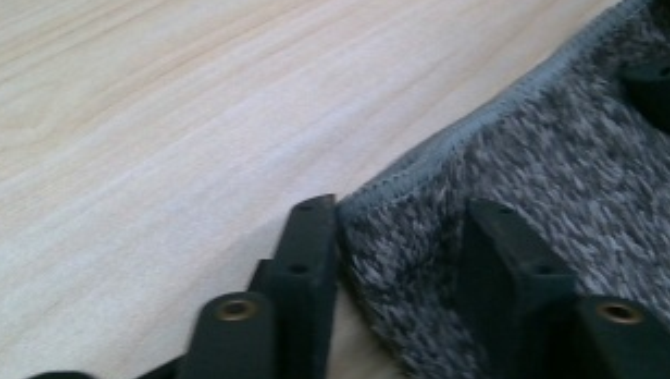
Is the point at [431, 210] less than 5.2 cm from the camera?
no
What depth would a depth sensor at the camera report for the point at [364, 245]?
9.4 cm
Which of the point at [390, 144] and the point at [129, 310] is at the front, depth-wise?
the point at [129, 310]
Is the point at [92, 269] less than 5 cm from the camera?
no
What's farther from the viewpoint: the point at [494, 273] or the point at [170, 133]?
the point at [170, 133]
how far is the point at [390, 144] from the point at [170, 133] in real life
5.8 cm
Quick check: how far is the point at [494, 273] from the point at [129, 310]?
8.0 cm
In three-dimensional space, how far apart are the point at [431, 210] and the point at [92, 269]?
7.8 cm
